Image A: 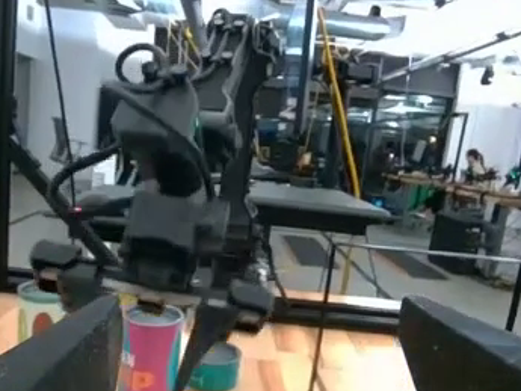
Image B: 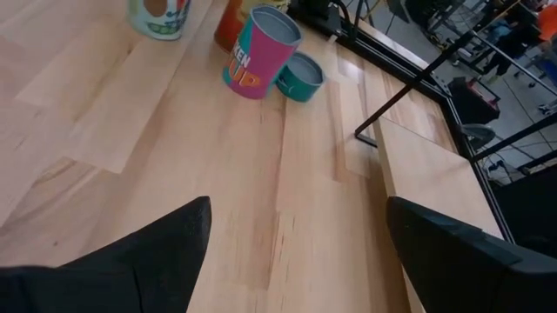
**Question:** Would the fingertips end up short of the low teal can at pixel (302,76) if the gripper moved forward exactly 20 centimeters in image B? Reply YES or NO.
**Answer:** YES

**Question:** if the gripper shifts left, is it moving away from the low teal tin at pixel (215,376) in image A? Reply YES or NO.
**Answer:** NO

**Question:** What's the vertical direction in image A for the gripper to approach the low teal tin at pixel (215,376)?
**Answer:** down

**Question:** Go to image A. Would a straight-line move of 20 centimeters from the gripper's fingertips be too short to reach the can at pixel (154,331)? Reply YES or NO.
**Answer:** YES

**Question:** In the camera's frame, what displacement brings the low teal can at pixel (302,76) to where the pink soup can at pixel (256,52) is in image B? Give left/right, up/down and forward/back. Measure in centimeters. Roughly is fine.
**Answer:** left by 6 centimeters, up by 0 centimeters, back by 8 centimeters

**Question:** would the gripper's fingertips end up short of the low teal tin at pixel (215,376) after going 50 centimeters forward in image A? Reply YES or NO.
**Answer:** NO

